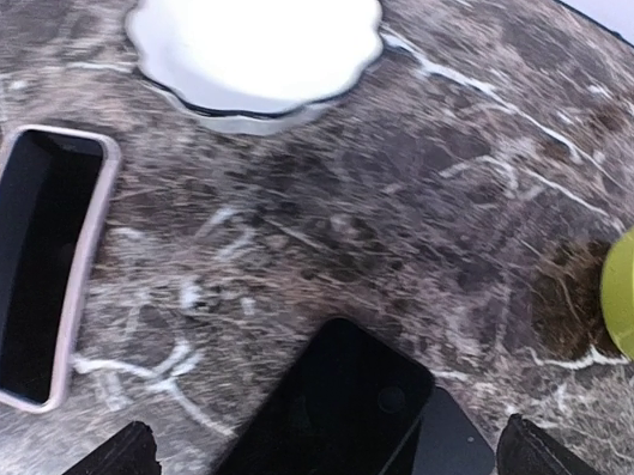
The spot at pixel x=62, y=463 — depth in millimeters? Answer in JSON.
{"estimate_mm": 170}
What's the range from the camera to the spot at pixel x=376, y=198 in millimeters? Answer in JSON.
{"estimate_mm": 228}
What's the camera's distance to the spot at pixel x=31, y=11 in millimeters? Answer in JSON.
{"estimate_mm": 220}
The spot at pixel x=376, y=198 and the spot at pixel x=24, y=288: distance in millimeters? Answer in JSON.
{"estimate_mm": 200}
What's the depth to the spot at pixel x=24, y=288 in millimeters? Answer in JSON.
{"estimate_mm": 177}
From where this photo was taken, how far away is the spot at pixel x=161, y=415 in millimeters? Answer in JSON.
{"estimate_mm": 186}
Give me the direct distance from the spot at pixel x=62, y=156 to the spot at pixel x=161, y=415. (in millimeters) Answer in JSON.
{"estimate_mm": 149}
